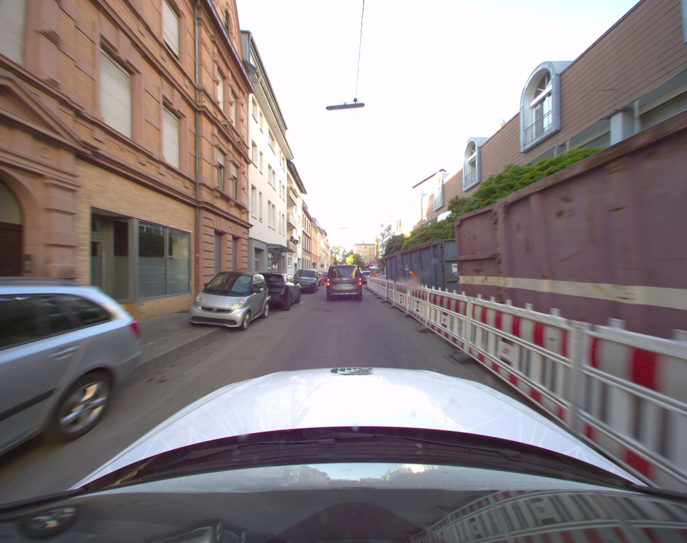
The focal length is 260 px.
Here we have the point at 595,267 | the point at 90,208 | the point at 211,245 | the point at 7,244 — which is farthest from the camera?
the point at 211,245

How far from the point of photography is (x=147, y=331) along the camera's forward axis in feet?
33.3

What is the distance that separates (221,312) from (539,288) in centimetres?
675

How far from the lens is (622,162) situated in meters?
2.19

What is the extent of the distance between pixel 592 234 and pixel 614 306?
69 centimetres

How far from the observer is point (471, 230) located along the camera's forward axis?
4.86 metres

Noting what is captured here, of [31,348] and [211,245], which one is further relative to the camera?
[211,245]

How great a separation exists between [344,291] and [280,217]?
47.2 ft

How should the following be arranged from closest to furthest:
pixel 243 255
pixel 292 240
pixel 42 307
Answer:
pixel 42 307 < pixel 243 255 < pixel 292 240

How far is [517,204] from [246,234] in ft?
45.8

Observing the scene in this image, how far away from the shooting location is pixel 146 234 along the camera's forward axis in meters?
14.5

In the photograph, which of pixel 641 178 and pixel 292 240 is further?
pixel 292 240

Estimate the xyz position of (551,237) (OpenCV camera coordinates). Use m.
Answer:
(2.42, -0.38, 3.06)

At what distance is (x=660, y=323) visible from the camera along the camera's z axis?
2008 mm

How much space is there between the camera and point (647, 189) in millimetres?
2006

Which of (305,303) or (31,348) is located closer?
(31,348)

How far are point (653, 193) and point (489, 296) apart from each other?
9.10ft

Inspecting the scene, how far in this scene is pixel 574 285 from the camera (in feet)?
9.11

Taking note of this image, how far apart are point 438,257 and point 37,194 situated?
876 centimetres

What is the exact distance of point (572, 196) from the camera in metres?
2.69

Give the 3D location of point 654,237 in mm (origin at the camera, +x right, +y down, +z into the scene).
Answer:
(2363, -244, 1987)

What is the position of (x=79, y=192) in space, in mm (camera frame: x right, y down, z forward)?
(-5804, -1664, 5560)

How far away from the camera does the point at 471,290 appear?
16.4 ft
